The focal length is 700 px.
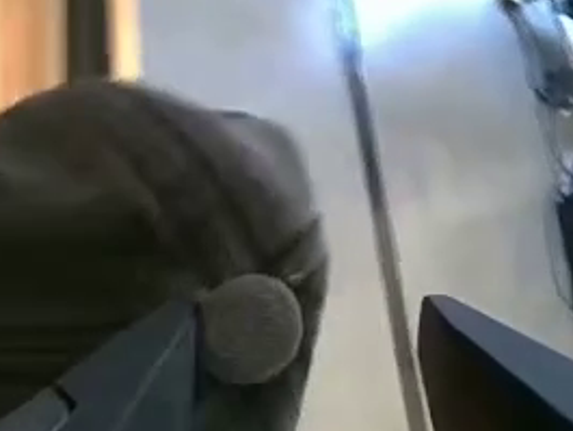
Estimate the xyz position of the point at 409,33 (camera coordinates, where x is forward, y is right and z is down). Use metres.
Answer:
(2.528, 0.440, -0.654)

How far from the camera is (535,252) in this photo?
260.4 centimetres

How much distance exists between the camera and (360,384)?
1768 mm

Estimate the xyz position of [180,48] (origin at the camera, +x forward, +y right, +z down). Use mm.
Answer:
(1723, -264, -414)

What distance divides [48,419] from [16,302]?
0.057 meters

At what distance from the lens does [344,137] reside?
2.065 m

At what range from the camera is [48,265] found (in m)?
0.117

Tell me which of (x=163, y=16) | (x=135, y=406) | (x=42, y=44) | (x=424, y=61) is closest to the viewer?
(x=135, y=406)

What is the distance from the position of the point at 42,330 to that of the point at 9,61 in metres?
0.257

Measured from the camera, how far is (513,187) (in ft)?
8.707

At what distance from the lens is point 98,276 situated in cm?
11.6

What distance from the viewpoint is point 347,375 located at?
174.5cm

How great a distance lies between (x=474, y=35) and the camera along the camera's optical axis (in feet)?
9.461

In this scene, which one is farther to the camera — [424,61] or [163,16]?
[424,61]

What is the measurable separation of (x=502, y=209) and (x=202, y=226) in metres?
2.558

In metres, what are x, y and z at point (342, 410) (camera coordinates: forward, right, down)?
(1.699, 0.133, 0.466)

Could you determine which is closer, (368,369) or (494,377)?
(494,377)

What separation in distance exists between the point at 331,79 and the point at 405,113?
1.131 ft

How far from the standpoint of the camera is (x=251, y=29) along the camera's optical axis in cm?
193.0

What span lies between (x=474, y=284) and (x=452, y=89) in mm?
755

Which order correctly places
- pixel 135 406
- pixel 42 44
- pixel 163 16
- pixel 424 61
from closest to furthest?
1. pixel 135 406
2. pixel 42 44
3. pixel 163 16
4. pixel 424 61

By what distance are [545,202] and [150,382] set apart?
2.917 metres
